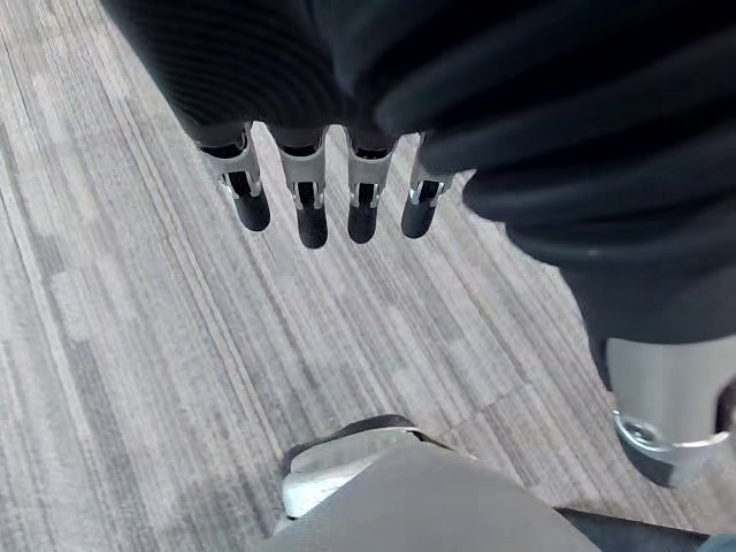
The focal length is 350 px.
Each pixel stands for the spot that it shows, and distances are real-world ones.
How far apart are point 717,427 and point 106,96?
0.79 metres

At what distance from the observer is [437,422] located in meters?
0.50

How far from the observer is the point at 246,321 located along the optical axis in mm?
495

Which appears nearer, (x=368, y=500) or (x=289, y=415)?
(x=368, y=500)

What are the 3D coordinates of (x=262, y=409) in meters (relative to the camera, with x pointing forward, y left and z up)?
(0.463, 0.153, -0.165)

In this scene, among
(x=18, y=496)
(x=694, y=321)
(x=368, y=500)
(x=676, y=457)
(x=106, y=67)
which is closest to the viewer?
(x=694, y=321)

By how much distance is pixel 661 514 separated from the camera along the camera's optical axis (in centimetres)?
51.4

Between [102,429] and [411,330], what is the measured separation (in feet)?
1.37

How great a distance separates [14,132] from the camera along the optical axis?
521 millimetres

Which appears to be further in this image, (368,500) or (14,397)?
(14,397)

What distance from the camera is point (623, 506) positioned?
0.51 metres

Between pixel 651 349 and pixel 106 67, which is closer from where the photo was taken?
pixel 651 349

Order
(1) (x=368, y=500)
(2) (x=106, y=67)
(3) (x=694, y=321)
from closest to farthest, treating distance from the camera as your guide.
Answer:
(3) (x=694, y=321)
(1) (x=368, y=500)
(2) (x=106, y=67)

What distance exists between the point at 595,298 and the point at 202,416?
49.7 cm

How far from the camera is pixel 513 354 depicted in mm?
550

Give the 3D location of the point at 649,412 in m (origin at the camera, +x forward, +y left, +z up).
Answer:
(0.081, -0.063, -0.029)

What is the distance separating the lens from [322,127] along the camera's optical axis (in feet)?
0.27

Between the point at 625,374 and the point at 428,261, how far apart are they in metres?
0.50

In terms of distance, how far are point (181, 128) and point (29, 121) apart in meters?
0.22

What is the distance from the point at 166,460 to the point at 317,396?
196 mm

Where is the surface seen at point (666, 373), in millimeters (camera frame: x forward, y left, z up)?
(72, -60, -18)

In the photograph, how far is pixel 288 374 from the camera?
0.48m

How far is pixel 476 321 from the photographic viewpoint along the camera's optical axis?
1.829ft
